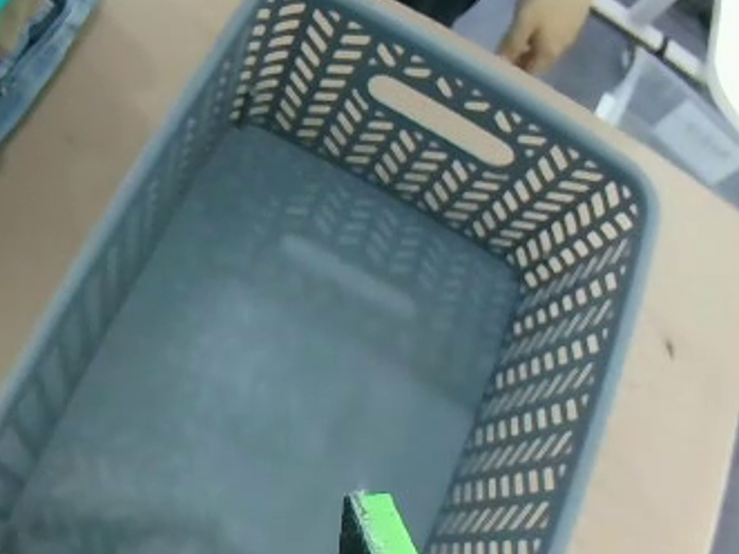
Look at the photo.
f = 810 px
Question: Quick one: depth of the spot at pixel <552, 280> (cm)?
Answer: 45.2 cm

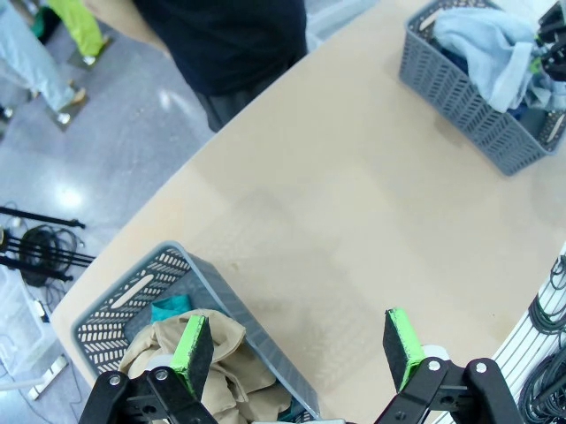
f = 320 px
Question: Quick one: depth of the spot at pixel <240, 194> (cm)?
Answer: 50.4 cm

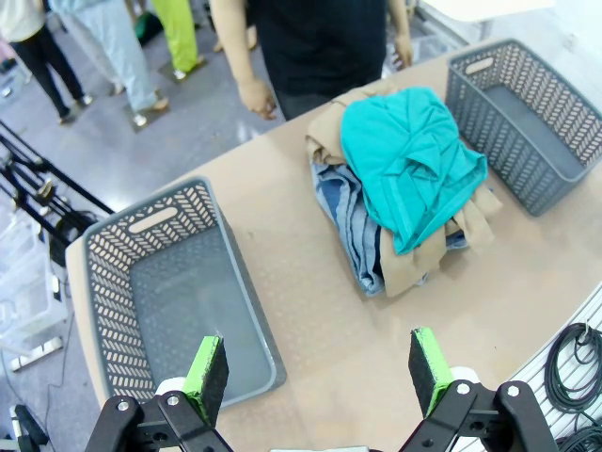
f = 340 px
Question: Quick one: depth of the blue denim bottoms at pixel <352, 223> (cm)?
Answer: 45.2 cm

